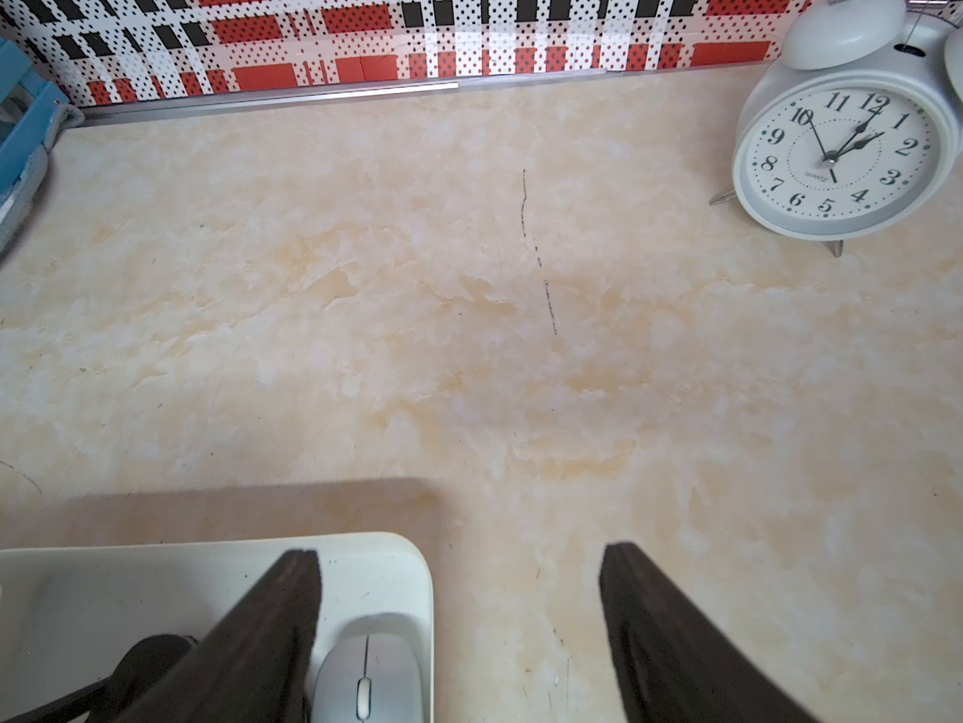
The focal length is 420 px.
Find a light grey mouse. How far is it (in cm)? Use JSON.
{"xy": [368, 682], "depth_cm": 21.2}
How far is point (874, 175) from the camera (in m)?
0.256
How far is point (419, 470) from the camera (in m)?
0.275
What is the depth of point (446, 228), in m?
0.352
